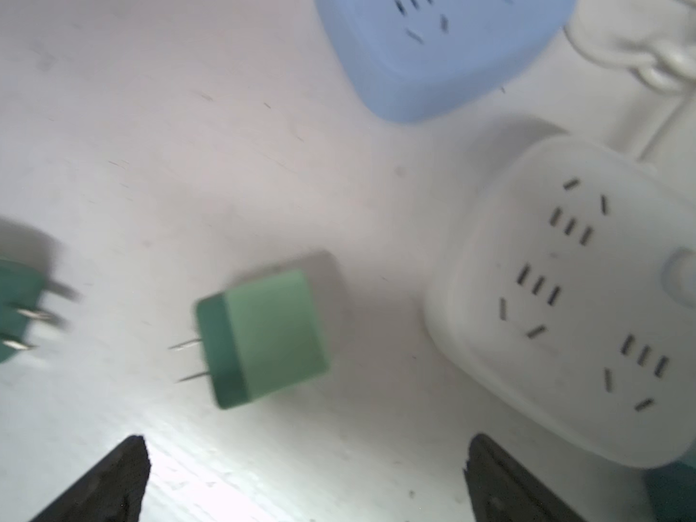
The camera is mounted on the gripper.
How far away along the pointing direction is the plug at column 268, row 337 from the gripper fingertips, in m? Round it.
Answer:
It's 0.03 meters.
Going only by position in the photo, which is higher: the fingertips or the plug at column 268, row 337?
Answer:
The plug at column 268, row 337 is higher in the photo.
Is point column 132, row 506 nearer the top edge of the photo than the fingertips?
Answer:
No.
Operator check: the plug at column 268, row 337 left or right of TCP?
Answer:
I'm going with left.
